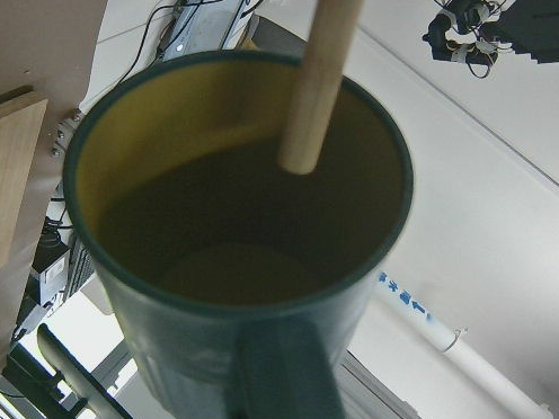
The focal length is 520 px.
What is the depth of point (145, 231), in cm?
16.6
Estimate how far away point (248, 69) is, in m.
0.147
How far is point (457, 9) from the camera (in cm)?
103.8
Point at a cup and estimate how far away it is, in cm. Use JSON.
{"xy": [236, 264], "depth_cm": 18.4}
